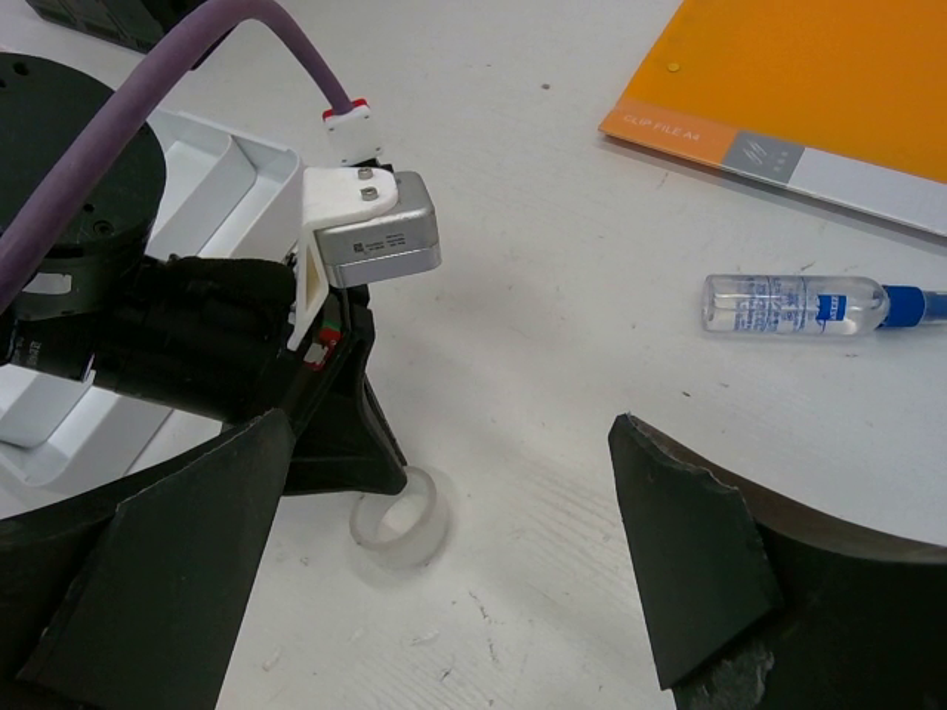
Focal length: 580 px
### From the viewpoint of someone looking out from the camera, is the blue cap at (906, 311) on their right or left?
Right.

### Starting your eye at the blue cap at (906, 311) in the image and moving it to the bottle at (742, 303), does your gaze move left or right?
Left.

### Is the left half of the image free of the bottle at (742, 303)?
Yes.

